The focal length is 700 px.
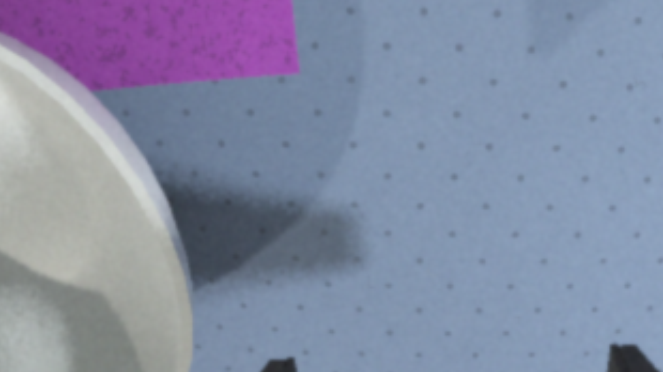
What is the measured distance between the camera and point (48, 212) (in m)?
0.194

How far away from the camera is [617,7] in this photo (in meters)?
0.153

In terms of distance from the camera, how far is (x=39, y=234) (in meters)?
0.198

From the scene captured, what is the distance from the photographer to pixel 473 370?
0.208 metres

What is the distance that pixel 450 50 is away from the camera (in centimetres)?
16.3

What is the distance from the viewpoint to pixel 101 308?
20.6 centimetres

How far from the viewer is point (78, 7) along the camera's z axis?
16.9 cm

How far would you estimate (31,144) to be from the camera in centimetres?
18.4
